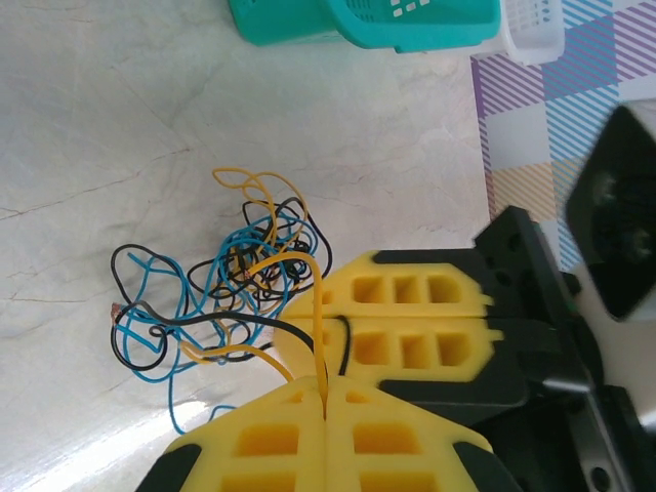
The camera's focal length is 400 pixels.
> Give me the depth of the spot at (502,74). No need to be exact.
613 mm
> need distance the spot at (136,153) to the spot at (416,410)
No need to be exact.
212 mm
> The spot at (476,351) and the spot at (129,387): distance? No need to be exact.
188 mm
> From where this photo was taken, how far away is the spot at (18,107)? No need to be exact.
186 mm
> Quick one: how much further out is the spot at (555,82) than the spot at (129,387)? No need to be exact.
353 mm
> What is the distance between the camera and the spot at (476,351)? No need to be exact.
112 mm
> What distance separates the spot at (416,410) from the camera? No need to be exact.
73 mm
